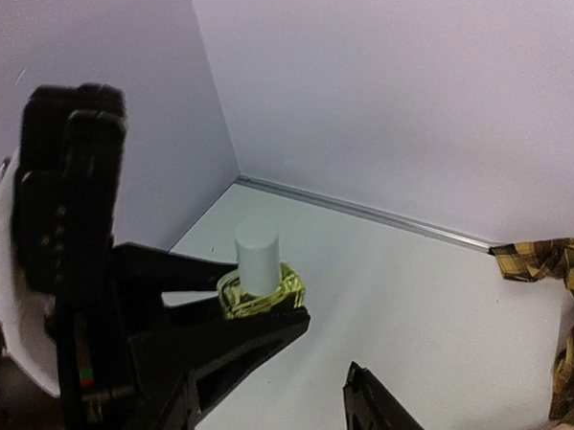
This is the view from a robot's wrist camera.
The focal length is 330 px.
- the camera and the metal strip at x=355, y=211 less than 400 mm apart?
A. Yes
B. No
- B
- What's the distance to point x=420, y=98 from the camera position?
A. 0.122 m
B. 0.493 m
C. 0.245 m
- B
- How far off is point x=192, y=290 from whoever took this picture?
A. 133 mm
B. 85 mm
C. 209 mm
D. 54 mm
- A
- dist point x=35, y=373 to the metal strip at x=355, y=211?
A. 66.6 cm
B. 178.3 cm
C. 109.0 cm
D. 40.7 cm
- A
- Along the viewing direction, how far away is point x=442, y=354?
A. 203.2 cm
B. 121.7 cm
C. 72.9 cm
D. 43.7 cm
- D
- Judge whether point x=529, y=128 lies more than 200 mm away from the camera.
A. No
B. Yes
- B
